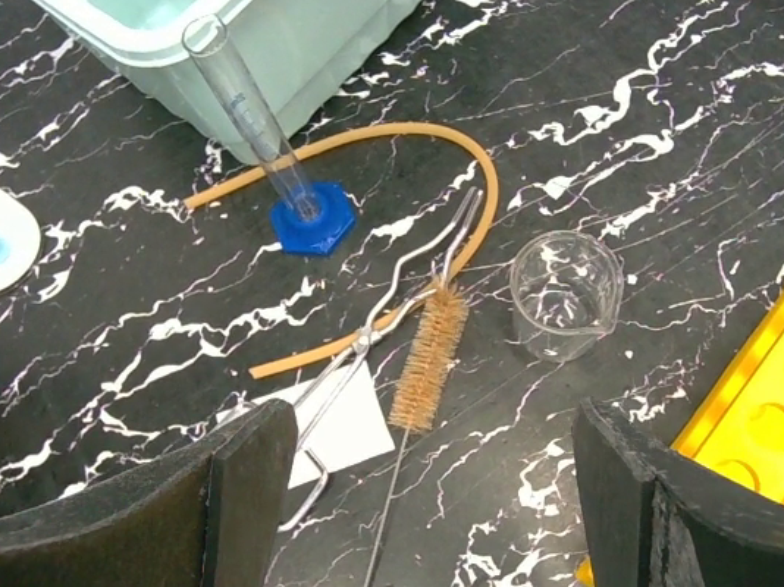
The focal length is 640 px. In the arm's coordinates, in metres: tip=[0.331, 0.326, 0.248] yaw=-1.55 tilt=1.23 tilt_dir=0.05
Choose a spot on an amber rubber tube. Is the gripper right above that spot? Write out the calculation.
Amber rubber tube: pixel (400, 126)
Spot straight below the gripper: (478, 506)
Gap right in the picture ~ -0.048 m
Gap up in the picture ~ 0.253 m
Picture right, in the arm's axes = (cos(yaw), sin(yaw)) = (cos(-1.55), sin(-1.55)) = (0.021, -1.000)
Picture up, in the arm's axes = (-sin(yaw), cos(yaw)) = (1.000, 0.021)
Move = gap right * picture right + gap up * picture up = -0.048 * (0.021, -1.000) + 0.253 * (1.000, 0.021) = (0.252, 0.053) m
New position = tip + move = (0.331, 0.326) + (0.252, 0.053) = (0.583, 0.379) m
Length of the move = sqrt(0.252**2 + 0.053**2) = 0.258 m
Lined up (within 0.02 m)? 0.258 >= 0.02, so no
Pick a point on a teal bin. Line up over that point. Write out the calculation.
Teal bin: pixel (309, 24)
Spot straight below the gripper: (478, 506)
Gap right in the picture ~ -0.088 m
Gap up in the picture ~ 0.267 m
Picture right, in the arm's axes = (cos(yaw), sin(yaw)) = (cos(-1.55), sin(-1.55)) = (0.021, -1.000)
Picture up, in the arm's axes = (-sin(yaw), cos(yaw)) = (1.000, 0.021)
Move = gap right * picture right + gap up * picture up = -0.088 * (0.021, -1.000) + 0.267 * (1.000, 0.021) = (0.265, 0.094) m
New position = tip + move = (0.331, 0.326) + (0.265, 0.094) = (0.596, 0.420) m
Length of the move = sqrt(0.265**2 + 0.094**2) = 0.281 m
Already lined up (within 0.02 m)? 0.281 >= 0.02, so no
